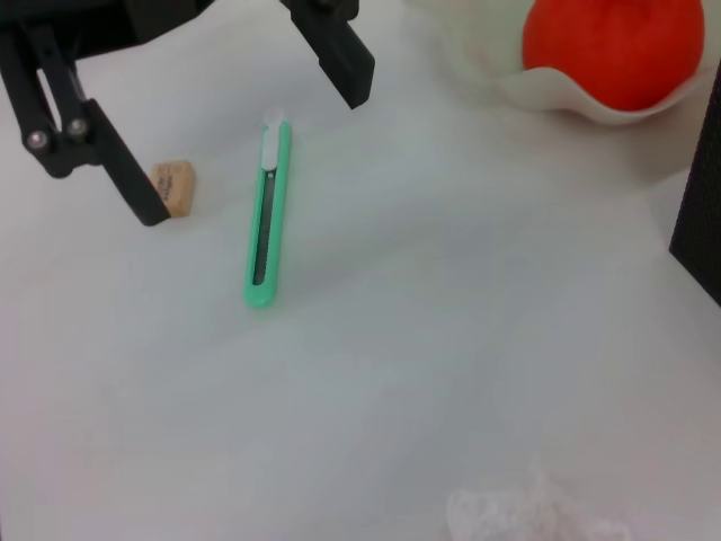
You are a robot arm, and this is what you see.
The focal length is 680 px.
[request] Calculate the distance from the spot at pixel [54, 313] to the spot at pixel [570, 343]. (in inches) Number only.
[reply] 10.1
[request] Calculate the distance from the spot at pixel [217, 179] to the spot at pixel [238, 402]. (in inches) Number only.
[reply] 5.5
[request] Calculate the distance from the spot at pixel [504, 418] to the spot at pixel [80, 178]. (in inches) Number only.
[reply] 11.3
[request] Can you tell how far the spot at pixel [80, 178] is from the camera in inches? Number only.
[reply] 16.1
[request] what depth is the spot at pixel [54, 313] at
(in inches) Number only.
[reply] 14.0
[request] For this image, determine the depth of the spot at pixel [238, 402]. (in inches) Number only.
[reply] 12.0
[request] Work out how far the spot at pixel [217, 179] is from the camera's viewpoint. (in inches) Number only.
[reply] 15.2
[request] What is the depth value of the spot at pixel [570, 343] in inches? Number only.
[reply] 11.3
